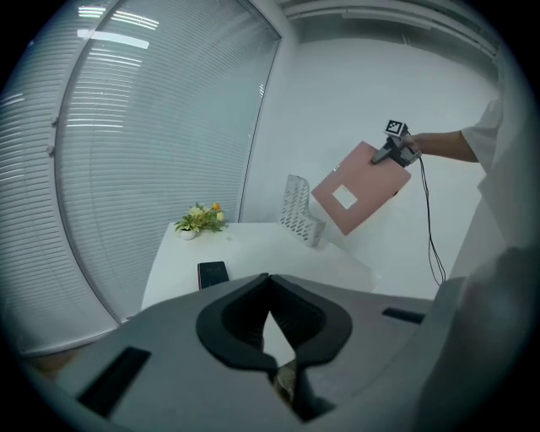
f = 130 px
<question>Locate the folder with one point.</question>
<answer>(x=359, y=188)</answer>
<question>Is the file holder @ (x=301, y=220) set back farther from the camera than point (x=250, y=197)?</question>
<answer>no</answer>
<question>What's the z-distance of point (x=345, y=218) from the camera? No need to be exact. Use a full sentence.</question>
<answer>From the viewpoint of this photo, point (x=345, y=218) is 17 inches away.</answer>
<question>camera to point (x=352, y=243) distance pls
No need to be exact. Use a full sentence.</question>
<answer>The distance between the lens and point (x=352, y=243) is 33 inches.</answer>
